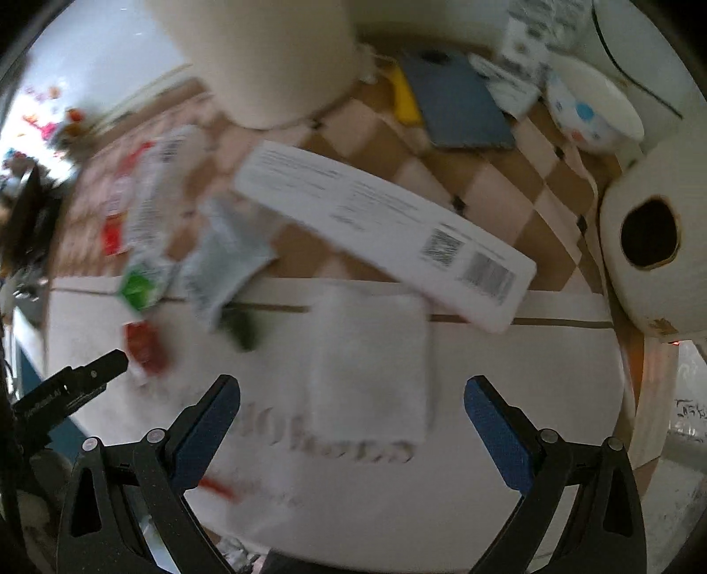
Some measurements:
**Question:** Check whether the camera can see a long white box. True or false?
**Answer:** True

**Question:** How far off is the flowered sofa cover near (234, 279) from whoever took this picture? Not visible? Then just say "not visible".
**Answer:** not visible

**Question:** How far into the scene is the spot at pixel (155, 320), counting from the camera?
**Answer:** Approximately 20.4 cm.

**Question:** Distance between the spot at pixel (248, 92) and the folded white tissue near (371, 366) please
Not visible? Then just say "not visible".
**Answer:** Approximately 24.1 cm.

